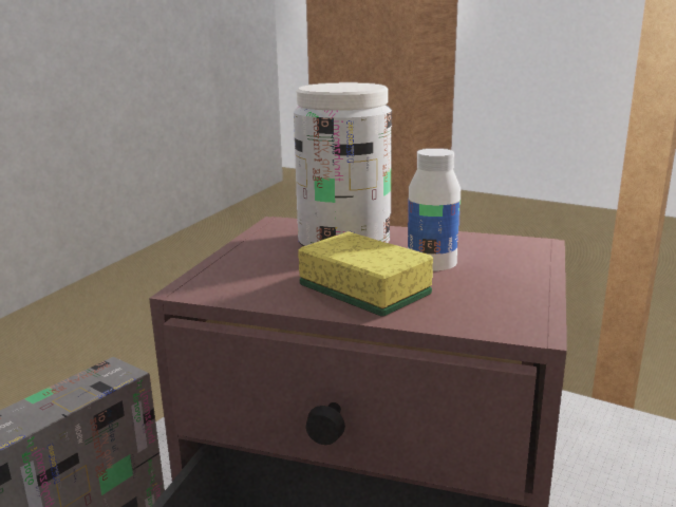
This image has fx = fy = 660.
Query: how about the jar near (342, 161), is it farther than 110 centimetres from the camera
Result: No
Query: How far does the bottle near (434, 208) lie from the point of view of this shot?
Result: Its depth is about 53.7 centimetres.
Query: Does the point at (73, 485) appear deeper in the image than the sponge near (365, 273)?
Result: Yes
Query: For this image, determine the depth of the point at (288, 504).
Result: It's roughly 58.4 centimetres from the lens.
